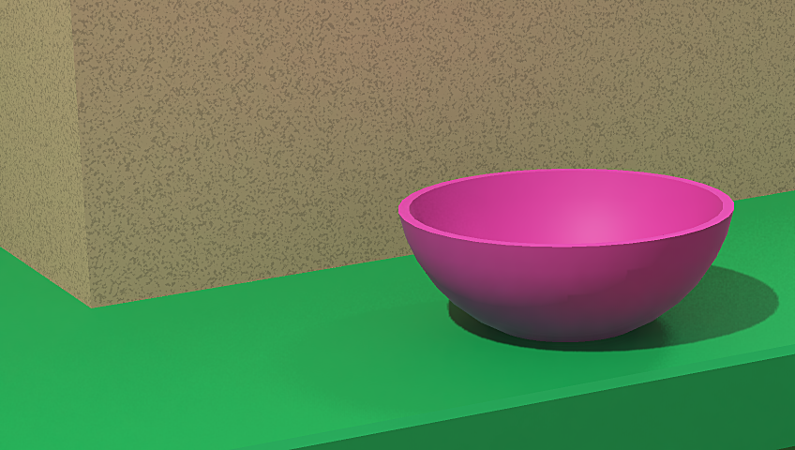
Tell me how far into the scene the bowl at <566, 274> sits, measured from the camera. Answer: Around 51.2 centimetres
Report the depth value at point <52, 92>. Answer: Around 59.1 centimetres
What's the camera's distance to point <264, 42>? Answer: Around 59.6 centimetres
Quick check: how far is point <581, 241> from the bowl at <566, 274>? Answer: Around 8.0 centimetres
